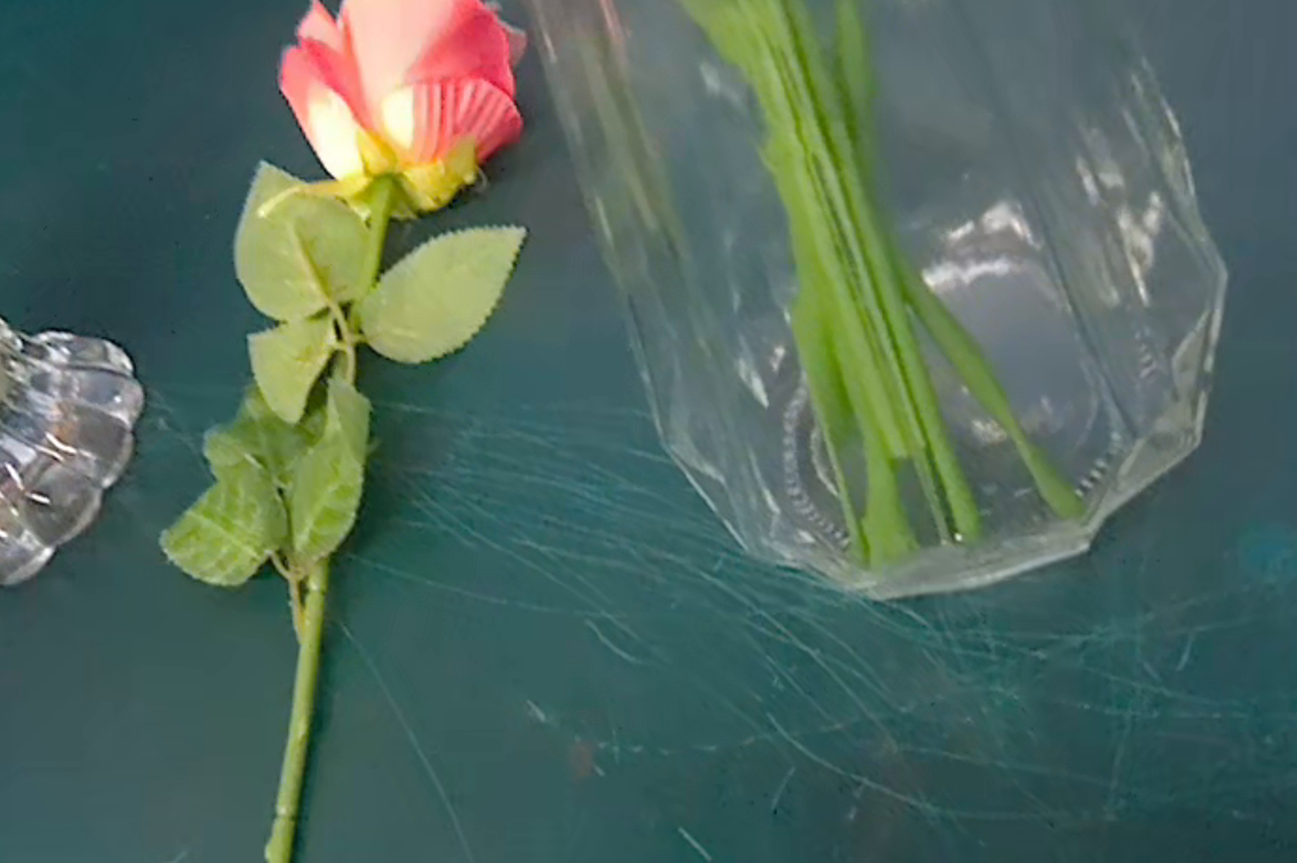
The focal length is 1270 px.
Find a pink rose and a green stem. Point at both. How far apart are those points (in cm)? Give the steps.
Pink rose: pixel (393, 72), depth ≈ 36.7 cm
Green stem: pixel (306, 590), depth ≈ 33.0 cm
Gap across the image ≈ 14.0 cm
Depth gap = 36.7 − 33.0 = 3.7 cm
Distance = √(gap across the image² + depth gap²) = √(14.0² + 3.7²) = 14.5 cm
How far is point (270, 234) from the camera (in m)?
0.372
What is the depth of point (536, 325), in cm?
34.9
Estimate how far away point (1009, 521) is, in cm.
23.4
